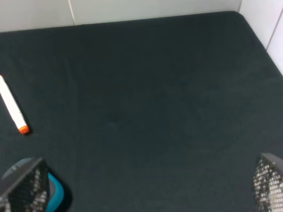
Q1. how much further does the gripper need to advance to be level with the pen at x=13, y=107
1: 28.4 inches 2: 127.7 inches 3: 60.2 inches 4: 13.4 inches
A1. 4

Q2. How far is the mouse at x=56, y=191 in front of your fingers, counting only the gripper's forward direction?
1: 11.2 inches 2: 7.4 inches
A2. 2

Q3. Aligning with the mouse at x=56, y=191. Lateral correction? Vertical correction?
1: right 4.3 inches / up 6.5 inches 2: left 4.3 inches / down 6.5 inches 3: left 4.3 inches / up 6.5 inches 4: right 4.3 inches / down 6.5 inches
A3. 2

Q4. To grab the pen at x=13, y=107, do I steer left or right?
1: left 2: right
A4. 1

